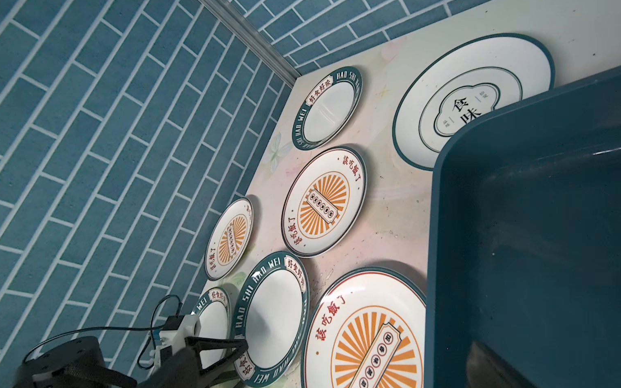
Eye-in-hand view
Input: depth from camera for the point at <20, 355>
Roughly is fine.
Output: around 51 cm
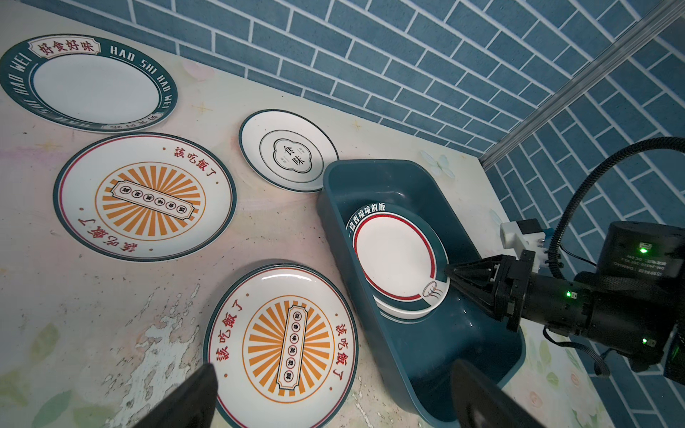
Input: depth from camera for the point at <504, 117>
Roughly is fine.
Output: around 69 cm
